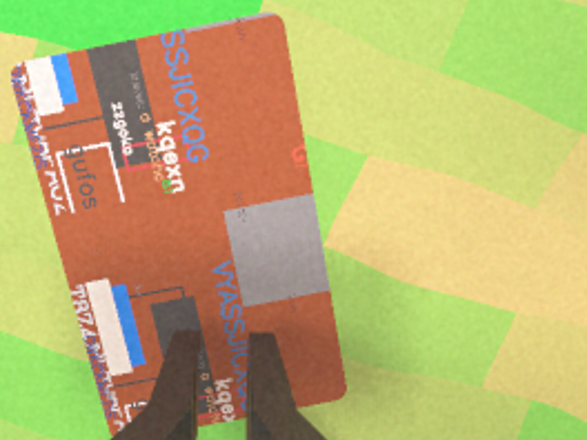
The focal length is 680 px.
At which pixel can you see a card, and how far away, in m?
(185, 210), 0.137 m

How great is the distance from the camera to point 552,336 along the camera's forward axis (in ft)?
0.52

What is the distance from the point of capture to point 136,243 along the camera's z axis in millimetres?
138

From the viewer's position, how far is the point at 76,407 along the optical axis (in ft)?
0.49

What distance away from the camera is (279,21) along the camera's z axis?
12.8cm

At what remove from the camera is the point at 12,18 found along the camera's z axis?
0.12m

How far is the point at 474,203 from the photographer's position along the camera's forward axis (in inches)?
5.73
